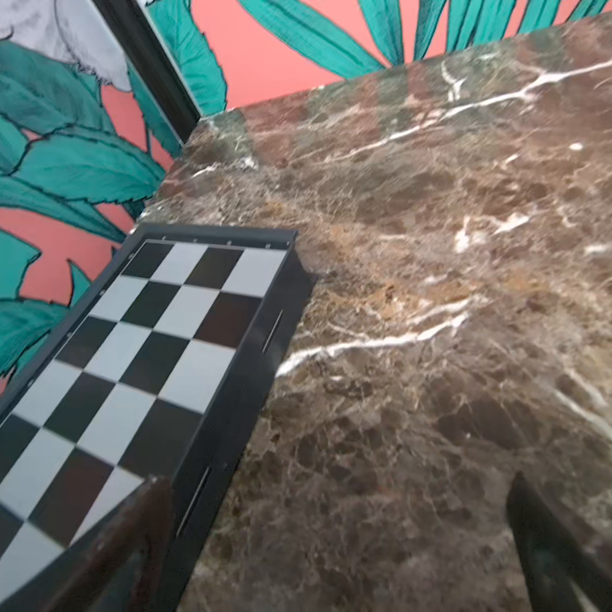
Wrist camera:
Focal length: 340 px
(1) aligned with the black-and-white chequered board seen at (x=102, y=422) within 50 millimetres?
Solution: No
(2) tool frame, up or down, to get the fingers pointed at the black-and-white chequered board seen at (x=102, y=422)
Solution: Down
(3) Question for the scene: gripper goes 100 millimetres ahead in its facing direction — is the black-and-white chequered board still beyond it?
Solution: No
